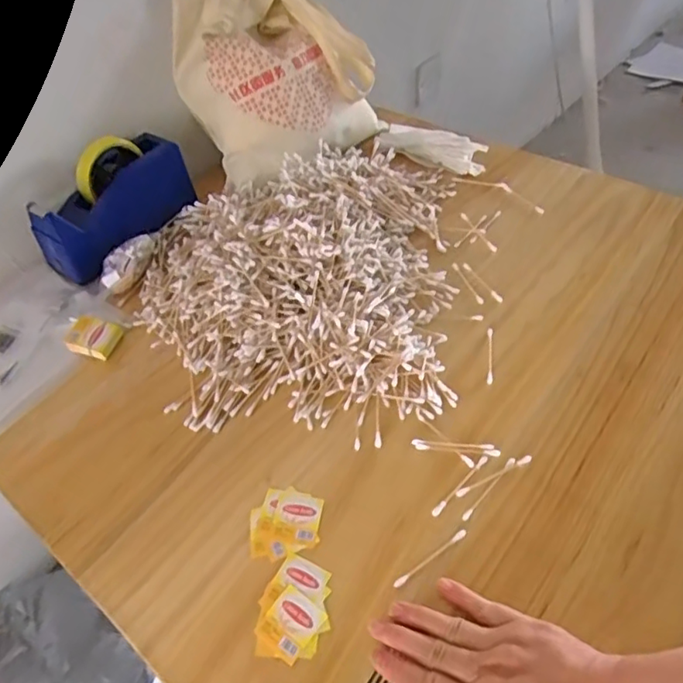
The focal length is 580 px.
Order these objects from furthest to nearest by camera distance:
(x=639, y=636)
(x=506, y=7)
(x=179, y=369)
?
(x=506, y=7) > (x=179, y=369) > (x=639, y=636)

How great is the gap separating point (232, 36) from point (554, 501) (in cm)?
64.8

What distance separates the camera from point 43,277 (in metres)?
0.71

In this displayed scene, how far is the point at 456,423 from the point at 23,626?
758 millimetres

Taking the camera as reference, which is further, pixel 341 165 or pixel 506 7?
pixel 506 7

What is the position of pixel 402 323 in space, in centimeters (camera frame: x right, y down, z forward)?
(6.2, -1.9, 59.1)

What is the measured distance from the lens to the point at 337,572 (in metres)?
0.46

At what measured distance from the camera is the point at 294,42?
762mm

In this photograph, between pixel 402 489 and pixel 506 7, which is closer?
pixel 402 489

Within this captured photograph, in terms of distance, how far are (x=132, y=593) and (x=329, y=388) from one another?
0.25 metres

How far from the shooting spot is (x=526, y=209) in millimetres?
746

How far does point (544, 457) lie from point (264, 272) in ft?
1.14

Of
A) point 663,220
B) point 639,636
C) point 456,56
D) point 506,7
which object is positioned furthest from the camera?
point 456,56

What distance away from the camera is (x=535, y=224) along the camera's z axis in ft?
2.40

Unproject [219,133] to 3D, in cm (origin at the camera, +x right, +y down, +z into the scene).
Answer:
(-16.6, -28.2, 78.2)

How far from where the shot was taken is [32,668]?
0.77m

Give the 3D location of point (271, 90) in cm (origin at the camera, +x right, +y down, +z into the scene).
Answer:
(-9.0, -32.2, 73.7)

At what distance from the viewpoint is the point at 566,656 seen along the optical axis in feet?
1.20

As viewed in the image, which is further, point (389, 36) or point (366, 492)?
point (389, 36)

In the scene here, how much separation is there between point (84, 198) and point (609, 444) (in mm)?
638

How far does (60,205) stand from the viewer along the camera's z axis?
2.281ft

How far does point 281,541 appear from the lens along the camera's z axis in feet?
1.56

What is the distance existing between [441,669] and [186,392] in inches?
13.51
